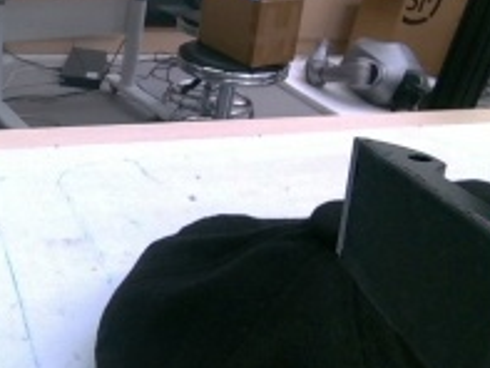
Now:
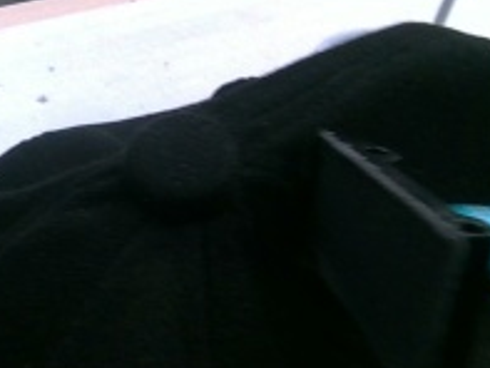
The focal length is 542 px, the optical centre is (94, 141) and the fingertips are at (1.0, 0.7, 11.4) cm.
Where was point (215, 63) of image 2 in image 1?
[324, 193]
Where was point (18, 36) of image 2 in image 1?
[172, 148]
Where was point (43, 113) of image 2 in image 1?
[193, 207]
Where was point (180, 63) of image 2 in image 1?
[298, 189]
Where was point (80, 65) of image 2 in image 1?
[220, 178]
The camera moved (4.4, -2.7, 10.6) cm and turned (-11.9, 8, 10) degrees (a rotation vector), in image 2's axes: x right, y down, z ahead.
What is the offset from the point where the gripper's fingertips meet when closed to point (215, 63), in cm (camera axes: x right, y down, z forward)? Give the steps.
In image 1: (324, 193)
Lens distortion: small, but the point shifts too little to triangulate reliably
Depth ≈ 34.1 cm
Right of the camera = (x − centre x) × depth / focal length = (215 − 94) × 34.1 / 542 = 7.6 cm
Down from the camera = (y − centre y) × depth / focal length = (63 − 141) × 34.1 / 542 = -4.9 cm
From the fingertips = (right, down, depth) − fingertips = (7.6, -4.9, 34.1) − (1.0, 0.7, 11.4) = (6.6, -5.6, 22.7) cm
Between the fingers? no
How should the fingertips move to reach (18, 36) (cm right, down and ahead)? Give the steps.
In image 1: (172, 148)
Lens distortion: small
Corrected for the turn = (172, 148) rotated by (11.9, -8, -10) degrees = (87, 28)
Disparity in x = 87 − 18 = 69 px
Pixels from centre = 87 − 94 = -7 px
Depth = (focal length × move right − pixels from centre × move ahead) / disparity = (542 × 4.4 − (-7) × 10.6) / 69 = (2384.8 − (-74.2)) / 69 = 2459 / 69 = 35.6 cm
Right of the camera = (x − centre x) × depth / focal length = (18 − 94) × 35.6 / 542 = -5.0 cm
Down from the camera = (y − centre y) × depth / focal length = (36 − 141) × 35.6 / 542 = -6.9 cm
From the fingertips = (right, down, depth) − fingertips = (-5.0, -6.9, 35.6) − (1.0, 0.7, 11.4) = (-6.0, -7.6, 24.2) cm
Between the fingers? no
